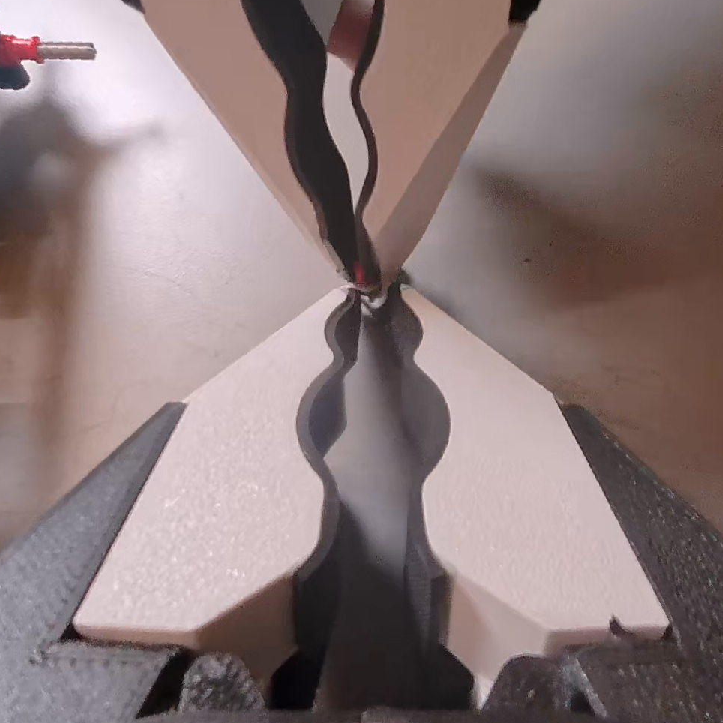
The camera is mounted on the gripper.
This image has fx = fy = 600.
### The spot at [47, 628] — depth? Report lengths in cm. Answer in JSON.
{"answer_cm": 6.6}

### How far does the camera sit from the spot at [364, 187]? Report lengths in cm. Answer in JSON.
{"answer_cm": 11.6}

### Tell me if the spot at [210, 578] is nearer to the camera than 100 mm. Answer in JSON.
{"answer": true}

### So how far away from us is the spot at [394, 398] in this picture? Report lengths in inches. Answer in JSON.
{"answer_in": 5.9}

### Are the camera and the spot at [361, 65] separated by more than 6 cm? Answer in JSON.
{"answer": true}

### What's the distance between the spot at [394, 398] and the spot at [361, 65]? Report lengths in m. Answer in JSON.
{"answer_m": 0.078}

